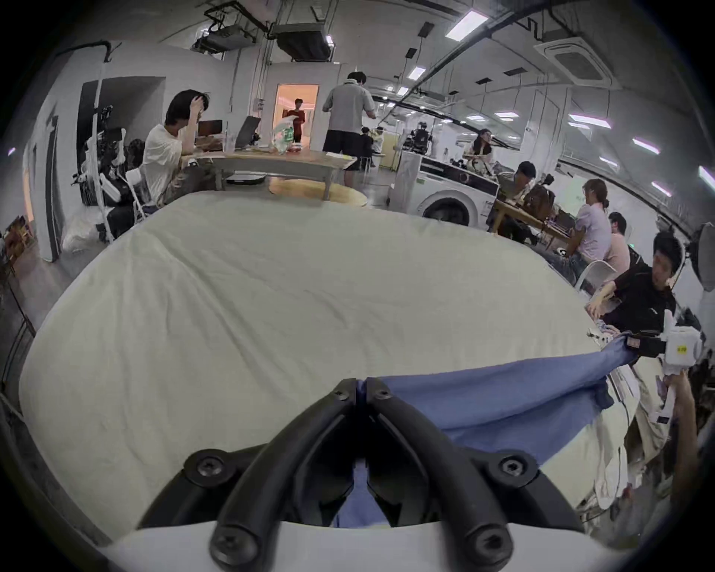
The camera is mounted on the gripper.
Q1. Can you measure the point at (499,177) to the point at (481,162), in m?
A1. Estimated: 0.21 m.

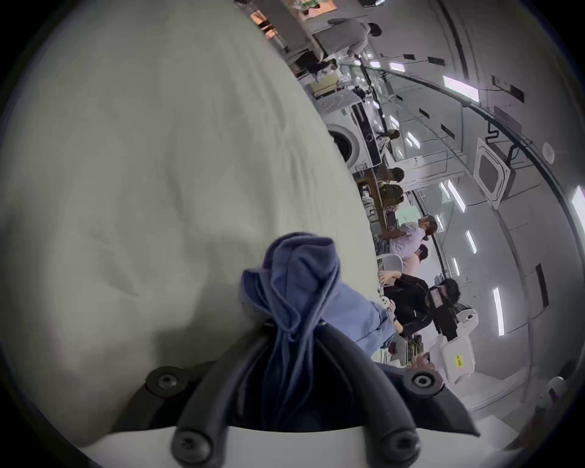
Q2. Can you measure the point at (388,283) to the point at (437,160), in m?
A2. Estimated: 6.83 m.

